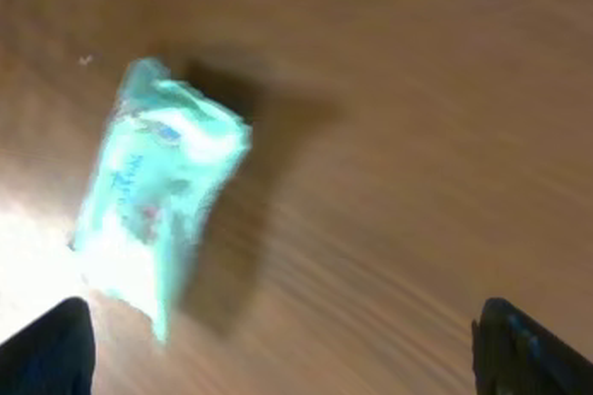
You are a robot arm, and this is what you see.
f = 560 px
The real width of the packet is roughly 58 mm.
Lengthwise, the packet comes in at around 110 mm.
